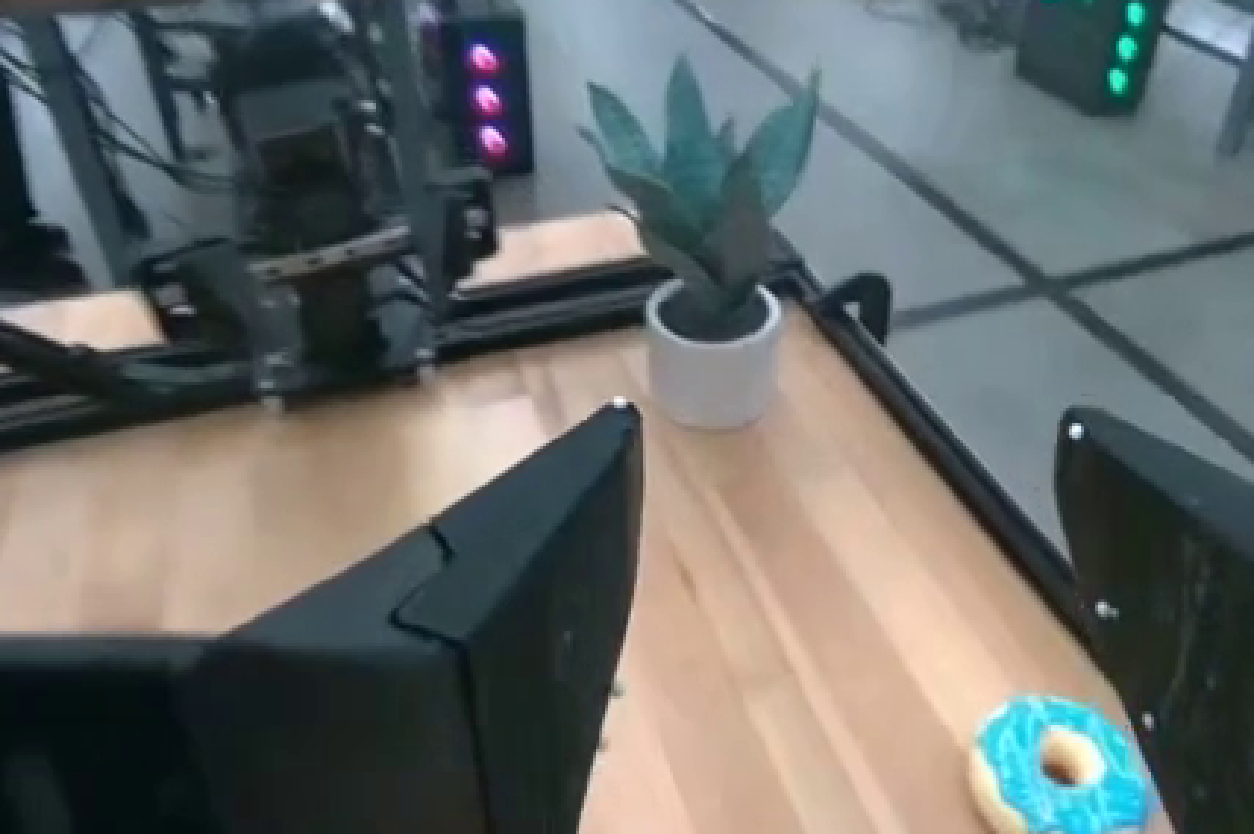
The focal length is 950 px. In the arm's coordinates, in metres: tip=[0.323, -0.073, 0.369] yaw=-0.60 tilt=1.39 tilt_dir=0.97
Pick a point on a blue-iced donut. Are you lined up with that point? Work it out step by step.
Blue-iced donut: at (1061, 770)
Where the gripper would land if lowered vertically: below the image
Gap right in the image: about 0.153 m
Gap up in the image: about 0.197 m
Image right, in the arm's axes = (cos(yaw), sin(yaw)) = (cos(-0.60), sin(-0.60)) = (0.825, -0.565)
Image up, in the arm's axes = (-sin(yaw), cos(yaw)) = (0.565, 0.825)
Move = gap right * image right + gap up * image up = 0.153 * (0.825, -0.565) + 0.197 * (0.565, 0.825) = (0.238, 0.076) m
New position = tip + move = (0.323, -0.073) + (0.238, 0.076) = (0.561, 0.003) m
Distance to move = sqrt(0.238^2 + 0.076^2) = 0.250 m
Lined up (within 0.02 m)? 0.250 >= 0.02, so no
